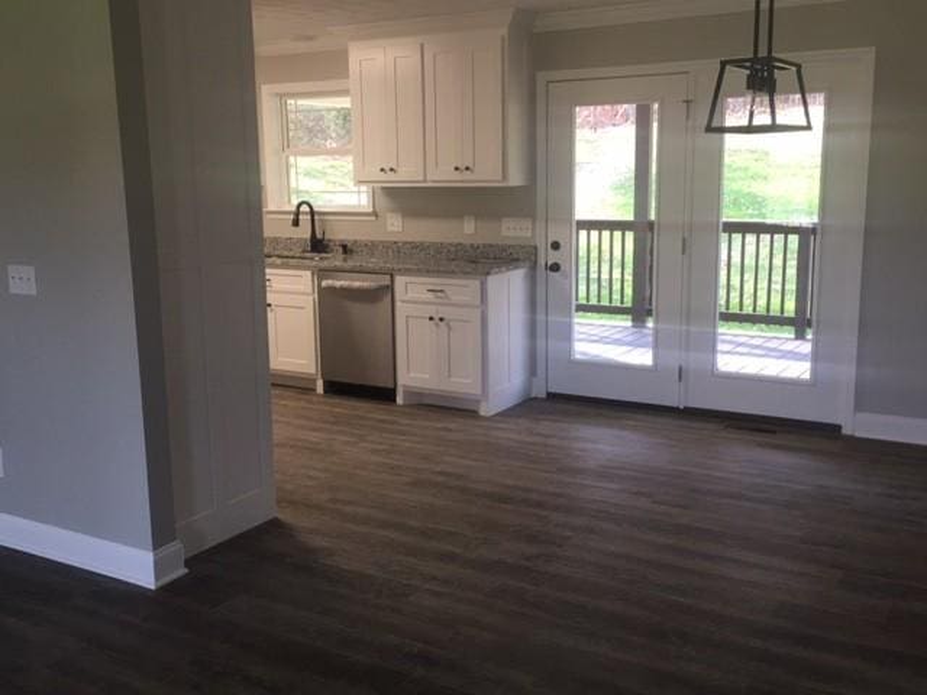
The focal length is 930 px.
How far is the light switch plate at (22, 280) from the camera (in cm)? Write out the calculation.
Opposite edges: (22, 264), (22, 295)
Real span ~ 11.5 cm
Span in the image = 295 - 264 = 31 px
Distance = focal length * real span / span in the image = 930 * 11.5 / 31 = 345.0 cm
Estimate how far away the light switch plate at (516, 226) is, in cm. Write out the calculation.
Opposite edges: (501, 227), (533, 227)
Real span ~ 21.2 cm
Span in the image = 533 - 501 = 32 px
Distance = focal length * real span / span in the image = 930 * 21.2 / 32 = 616.1 cm
